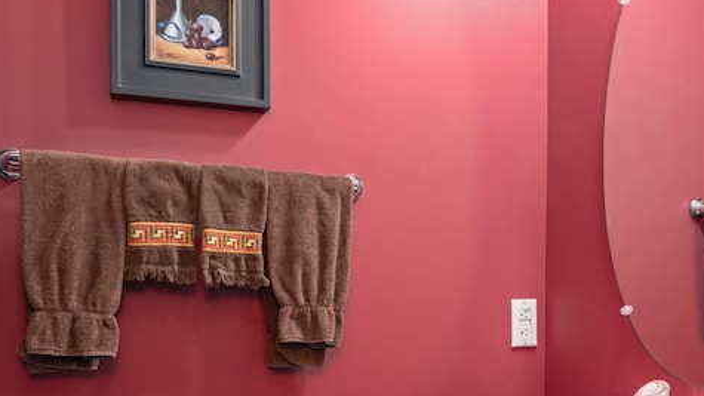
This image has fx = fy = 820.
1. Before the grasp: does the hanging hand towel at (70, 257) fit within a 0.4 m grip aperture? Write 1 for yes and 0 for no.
1
